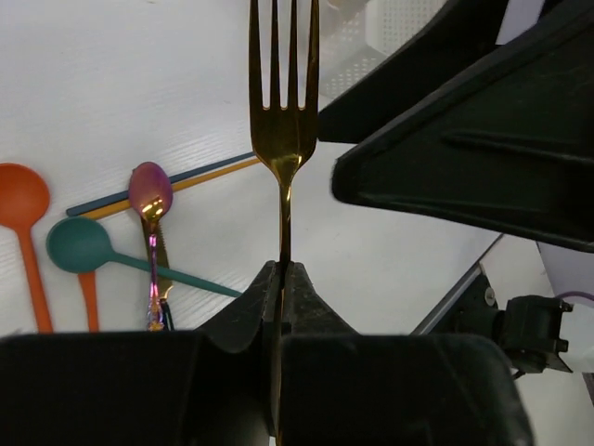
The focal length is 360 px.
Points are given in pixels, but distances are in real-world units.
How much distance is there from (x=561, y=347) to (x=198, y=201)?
0.41 m

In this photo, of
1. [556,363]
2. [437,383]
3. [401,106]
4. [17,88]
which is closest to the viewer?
[437,383]

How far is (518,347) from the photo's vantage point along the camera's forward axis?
16.54 inches

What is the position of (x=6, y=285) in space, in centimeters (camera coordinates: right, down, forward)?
(-20.3, 4.0, 24.9)

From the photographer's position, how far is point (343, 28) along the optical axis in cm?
36.3

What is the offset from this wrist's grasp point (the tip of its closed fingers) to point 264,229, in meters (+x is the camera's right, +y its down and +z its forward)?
(-0.029, -0.016, 0.221)

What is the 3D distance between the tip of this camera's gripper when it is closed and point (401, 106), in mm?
91

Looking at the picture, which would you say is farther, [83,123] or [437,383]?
[83,123]

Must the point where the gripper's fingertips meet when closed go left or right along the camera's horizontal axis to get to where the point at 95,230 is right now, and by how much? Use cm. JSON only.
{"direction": "left", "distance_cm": 14.9}

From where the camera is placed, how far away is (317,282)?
402mm

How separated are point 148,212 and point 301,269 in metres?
0.20

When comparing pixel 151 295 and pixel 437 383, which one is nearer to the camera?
pixel 437 383

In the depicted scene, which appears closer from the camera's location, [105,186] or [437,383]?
[437,383]

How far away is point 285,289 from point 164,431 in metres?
0.08

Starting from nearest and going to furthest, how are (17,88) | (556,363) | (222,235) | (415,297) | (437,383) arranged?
1. (437,383)
2. (17,88)
3. (222,235)
4. (556,363)
5. (415,297)

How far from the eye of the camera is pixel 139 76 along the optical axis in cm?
31.3

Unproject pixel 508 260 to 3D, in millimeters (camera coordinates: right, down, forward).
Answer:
(368, 57, 636)

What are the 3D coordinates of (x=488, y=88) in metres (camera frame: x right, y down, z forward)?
(0.048, -0.035, 0.092)

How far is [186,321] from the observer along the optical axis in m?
0.32

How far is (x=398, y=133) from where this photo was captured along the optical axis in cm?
9.9

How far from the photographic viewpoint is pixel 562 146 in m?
0.10

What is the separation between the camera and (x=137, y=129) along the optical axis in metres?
0.31

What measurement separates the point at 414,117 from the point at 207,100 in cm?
29.3

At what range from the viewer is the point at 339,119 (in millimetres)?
169

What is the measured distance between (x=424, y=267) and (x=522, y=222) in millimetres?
426

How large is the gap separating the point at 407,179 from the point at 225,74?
1.018 ft

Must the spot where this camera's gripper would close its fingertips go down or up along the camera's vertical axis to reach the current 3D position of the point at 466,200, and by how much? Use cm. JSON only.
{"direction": "up", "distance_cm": 2.4}
